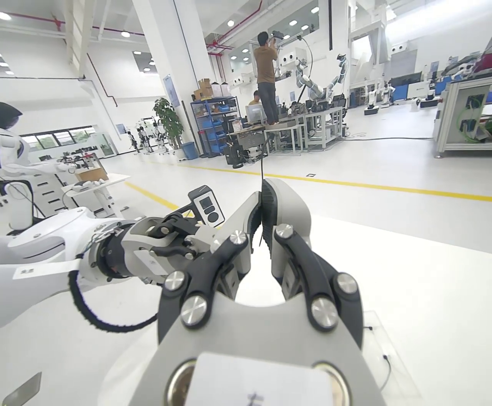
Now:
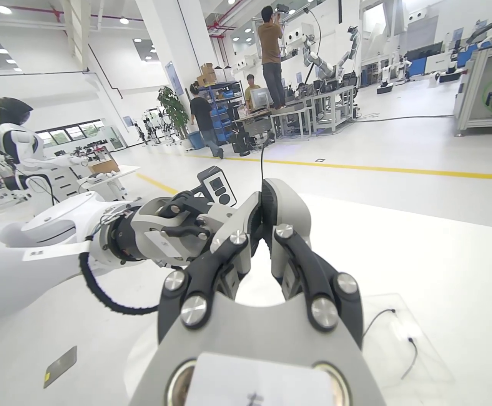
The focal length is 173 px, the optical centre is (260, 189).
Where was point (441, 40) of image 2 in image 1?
[420, 70]
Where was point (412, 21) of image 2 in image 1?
[394, 52]
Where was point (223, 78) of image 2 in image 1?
[220, 93]
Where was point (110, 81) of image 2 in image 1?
[106, 89]
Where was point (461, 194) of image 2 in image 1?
[441, 212]
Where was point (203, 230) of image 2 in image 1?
[189, 250]
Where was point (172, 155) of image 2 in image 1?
[165, 164]
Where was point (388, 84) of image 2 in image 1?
[374, 106]
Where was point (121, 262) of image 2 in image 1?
[108, 279]
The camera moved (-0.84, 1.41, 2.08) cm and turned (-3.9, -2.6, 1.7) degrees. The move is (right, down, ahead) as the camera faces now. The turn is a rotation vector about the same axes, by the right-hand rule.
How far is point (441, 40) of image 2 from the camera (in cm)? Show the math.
Match in image 1: (420, 70)
Lens distortion: small
With the camera's turn undone = (420, 70) rotated by (3.9, 2.6, -1.7) degrees = (440, 40)
Disparity in x = 440 − 441 = -1 px, too small to triangulate
Estimated depth ≈ 430.8 cm
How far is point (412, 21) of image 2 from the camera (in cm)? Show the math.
Match in image 1: (394, 52)
Lens distortion: small
With the camera's turn undone = (394, 52) rotated by (3.9, 2.6, -1.7) degrees = (411, 21)
Disparity in x = 411 − 412 = -1 px, too small to triangulate
Estimated depth ≈ 452.0 cm
